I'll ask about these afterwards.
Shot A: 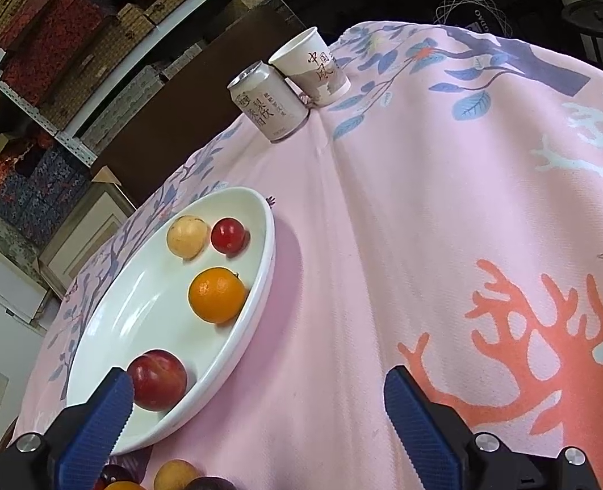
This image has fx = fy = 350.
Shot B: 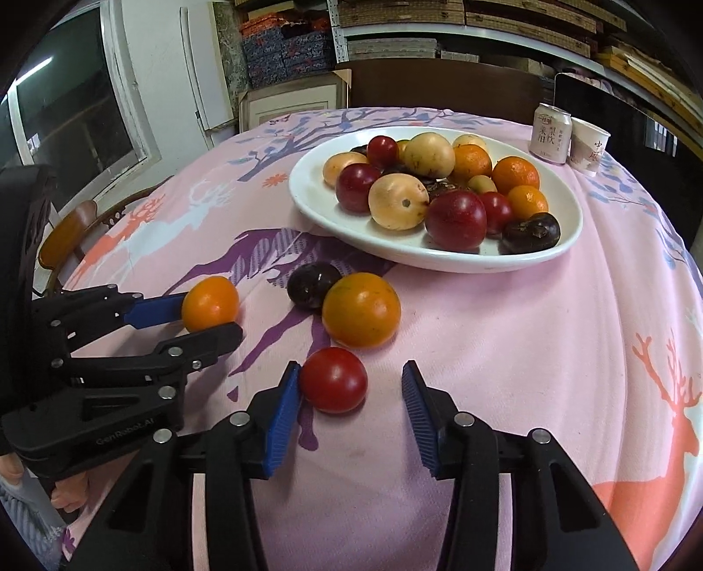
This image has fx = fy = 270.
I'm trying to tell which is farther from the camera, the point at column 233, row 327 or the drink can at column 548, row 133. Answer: drink can at column 548, row 133
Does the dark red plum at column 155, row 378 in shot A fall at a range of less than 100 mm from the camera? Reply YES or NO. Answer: NO
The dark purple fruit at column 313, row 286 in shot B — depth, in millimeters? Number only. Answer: 145
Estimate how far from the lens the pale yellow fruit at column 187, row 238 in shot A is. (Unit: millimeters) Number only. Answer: 319
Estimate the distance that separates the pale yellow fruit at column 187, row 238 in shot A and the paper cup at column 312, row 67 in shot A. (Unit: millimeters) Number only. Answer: 235
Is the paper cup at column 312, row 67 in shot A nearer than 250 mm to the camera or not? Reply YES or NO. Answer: NO
